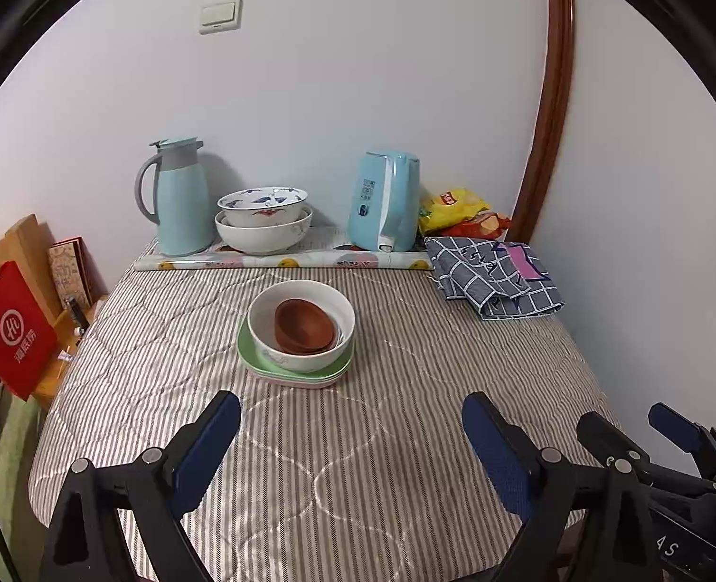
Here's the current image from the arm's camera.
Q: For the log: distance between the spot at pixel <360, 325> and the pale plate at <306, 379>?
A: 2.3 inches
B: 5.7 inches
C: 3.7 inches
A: B
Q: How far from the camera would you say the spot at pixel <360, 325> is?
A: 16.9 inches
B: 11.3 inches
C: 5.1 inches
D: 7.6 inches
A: A
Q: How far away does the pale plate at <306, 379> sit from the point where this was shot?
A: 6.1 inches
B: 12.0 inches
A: B
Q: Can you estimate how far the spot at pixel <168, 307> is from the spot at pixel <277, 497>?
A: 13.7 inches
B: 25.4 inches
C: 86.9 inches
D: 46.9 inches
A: A
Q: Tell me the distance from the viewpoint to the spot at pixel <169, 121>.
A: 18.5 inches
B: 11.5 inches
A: A
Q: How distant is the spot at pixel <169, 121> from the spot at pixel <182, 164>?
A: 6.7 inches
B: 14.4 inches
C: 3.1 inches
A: A
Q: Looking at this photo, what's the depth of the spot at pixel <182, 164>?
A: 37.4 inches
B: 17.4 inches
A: B
